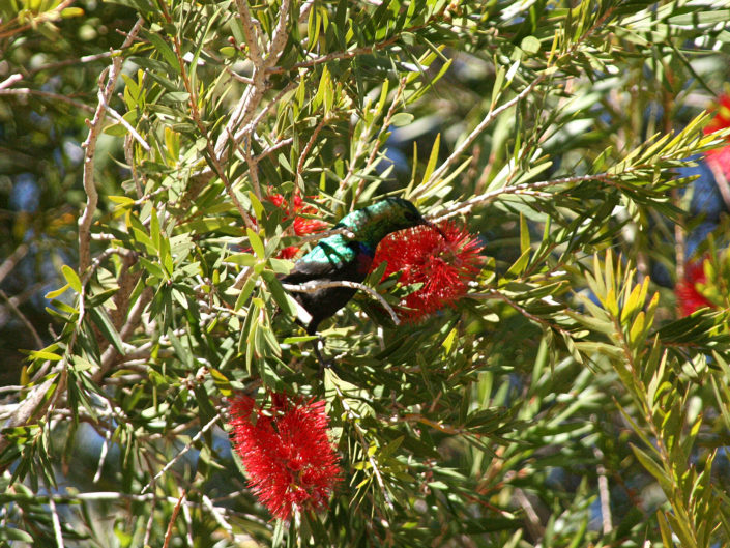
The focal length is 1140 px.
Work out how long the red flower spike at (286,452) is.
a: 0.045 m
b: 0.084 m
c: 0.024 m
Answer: b
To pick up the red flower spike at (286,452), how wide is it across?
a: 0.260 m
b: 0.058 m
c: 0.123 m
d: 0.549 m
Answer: b
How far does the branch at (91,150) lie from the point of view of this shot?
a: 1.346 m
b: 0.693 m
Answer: b
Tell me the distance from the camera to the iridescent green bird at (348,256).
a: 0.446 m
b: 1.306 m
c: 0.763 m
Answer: c
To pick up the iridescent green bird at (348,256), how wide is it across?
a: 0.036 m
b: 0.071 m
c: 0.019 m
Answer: a
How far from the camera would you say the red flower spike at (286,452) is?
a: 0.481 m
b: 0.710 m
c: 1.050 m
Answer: b
